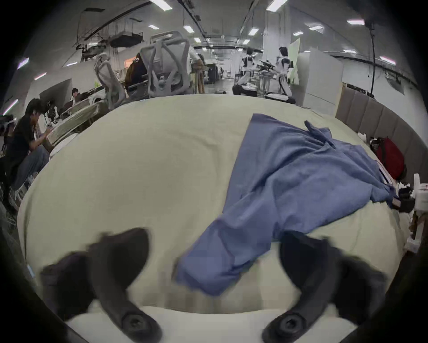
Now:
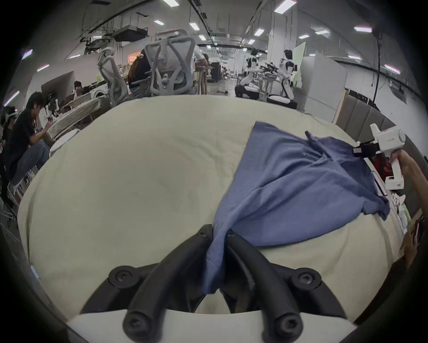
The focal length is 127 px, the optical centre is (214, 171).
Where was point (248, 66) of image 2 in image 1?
[244, 66]
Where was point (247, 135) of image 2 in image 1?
[246, 127]
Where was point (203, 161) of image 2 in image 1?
[201, 152]
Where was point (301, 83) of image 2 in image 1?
[298, 79]
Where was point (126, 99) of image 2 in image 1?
[124, 102]
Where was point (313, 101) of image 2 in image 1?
[311, 97]
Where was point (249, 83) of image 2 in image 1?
[247, 83]
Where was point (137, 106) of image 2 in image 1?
[135, 108]
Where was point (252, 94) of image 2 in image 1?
[250, 93]
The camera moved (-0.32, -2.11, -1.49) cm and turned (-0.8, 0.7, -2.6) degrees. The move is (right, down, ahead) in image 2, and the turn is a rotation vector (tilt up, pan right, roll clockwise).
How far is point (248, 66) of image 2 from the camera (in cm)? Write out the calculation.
Match in image 1: (244, 66)
Lens distortion: too large to triangulate
Depth by eye ≈ 259.5 cm
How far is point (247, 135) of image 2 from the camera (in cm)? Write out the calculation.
Match in image 1: (246, 127)
Lens distortion: small
Without the rotation = (246, 127) rotated by (0.8, -0.7, 2.6) degrees = (247, 127)
Parallax in y = 127 − 135 = -8 px, too small to triangulate
Depth by eye ≈ 35.9 cm
